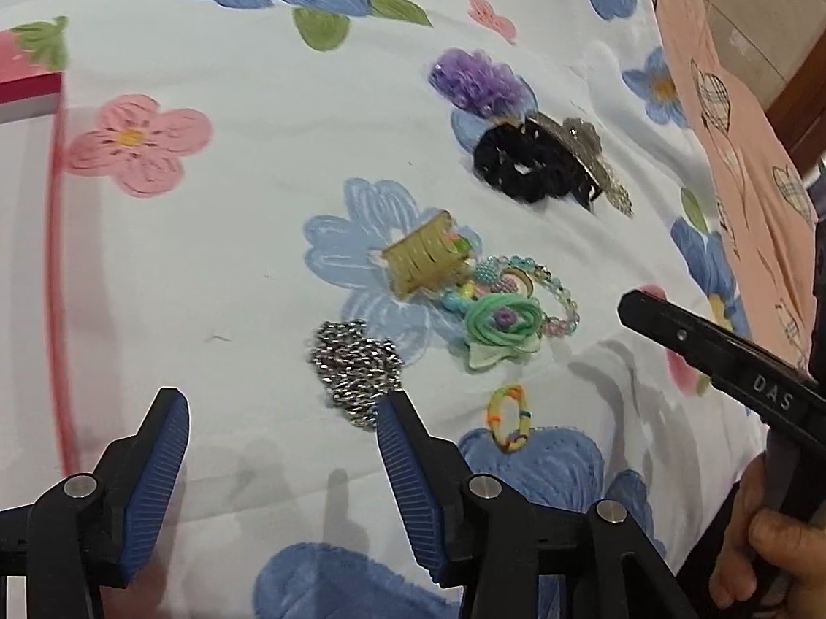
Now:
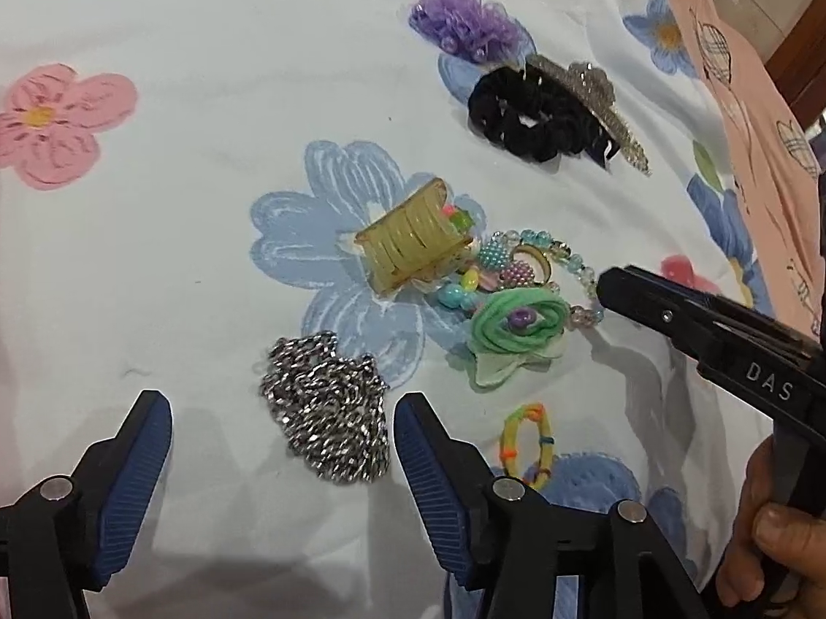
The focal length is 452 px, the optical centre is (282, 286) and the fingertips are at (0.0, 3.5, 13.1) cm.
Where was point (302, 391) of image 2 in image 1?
[341, 360]
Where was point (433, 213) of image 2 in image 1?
[441, 238]
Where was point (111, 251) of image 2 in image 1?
[197, 249]
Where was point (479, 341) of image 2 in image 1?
[472, 334]
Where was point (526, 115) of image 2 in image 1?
[521, 164]
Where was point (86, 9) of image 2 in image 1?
[162, 49]
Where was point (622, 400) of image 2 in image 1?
[589, 392]
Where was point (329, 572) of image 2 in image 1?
[361, 494]
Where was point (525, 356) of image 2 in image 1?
[508, 349]
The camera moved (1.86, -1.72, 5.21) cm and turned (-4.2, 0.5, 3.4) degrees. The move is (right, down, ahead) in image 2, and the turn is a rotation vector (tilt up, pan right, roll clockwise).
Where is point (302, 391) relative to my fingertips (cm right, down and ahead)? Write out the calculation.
Same point in image 1: (341, 360)
Lens distortion: small
Without the rotation = (341, 360) rotated by (4.2, -0.5, -3.4) degrees = (340, 323)
Parallax in y = 323 − 391 = -68 px
Pixels from centre = 323 − 286 = 37 px
Depth = (focal length × move down − pixels from centre × move ahead) / parallax = (452 × (-1.72) − 37 × 5.21) / (-68) = (-777.44 − 192.77) / (-68) = -970.21 / (-68) = 14.3 cm
Right of the camera = (x − centre x) × depth / focal length = (302 − 282) × 14.3 / 452 = 0.6 cm
Down from the camera = (y − centre y) × depth / focal length = (391 − 286) × 14.3 / 452 = 3.3 cm
Offset = (right, down, depth) − fingertips = (0.6, 3.3, 14.3) − (0.0, 3.5, 13.1) = (0.6, -0.2, 1.2) cm
Between the fingers? maybe
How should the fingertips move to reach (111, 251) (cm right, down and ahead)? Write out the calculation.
Same point in image 1: (197, 249)
Lens distortion: too large to triangulate
Estimated depth ≈ 15.4 cm
Right of the camera ≈ -6.2 cm
Down from the camera ≈ -1.2 cm
Offset = (right, down, depth) − fingertips = (-6.2, -1.2, 15.4) − (0.0, 3.5, 13.1) = (-6.2, -4.7, 2.3) cm
Between the fingers? no
